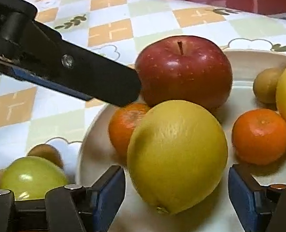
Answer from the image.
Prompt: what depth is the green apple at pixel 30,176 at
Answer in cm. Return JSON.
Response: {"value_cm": 19.1}

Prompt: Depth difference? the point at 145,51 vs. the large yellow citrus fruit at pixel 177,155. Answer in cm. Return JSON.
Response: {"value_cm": 7.1}

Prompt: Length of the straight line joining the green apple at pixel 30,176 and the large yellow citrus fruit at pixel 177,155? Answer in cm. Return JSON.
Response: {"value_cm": 9.2}

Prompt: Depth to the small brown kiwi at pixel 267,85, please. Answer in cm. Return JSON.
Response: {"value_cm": 22.9}

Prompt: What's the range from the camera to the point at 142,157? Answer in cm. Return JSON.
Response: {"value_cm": 16.8}

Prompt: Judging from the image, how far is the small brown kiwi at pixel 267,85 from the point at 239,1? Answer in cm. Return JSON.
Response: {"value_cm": 73.3}

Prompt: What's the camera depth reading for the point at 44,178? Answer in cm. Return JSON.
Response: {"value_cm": 19.2}

